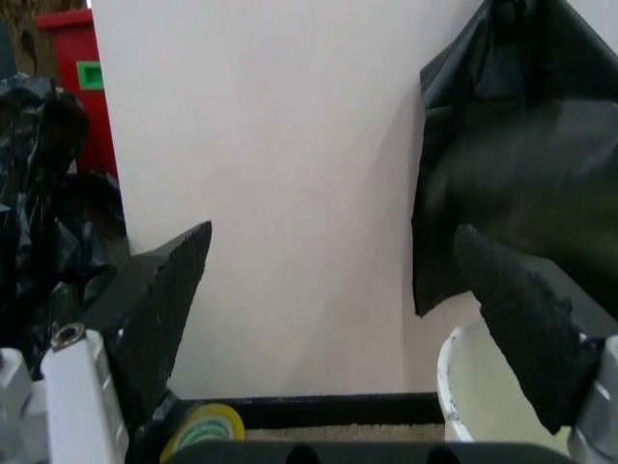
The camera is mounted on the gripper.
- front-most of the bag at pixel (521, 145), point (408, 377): the bag at pixel (521, 145)
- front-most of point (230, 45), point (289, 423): point (230, 45)
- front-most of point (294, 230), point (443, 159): point (443, 159)
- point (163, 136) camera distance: 48.4 centimeters
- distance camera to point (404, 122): 48.3 centimeters
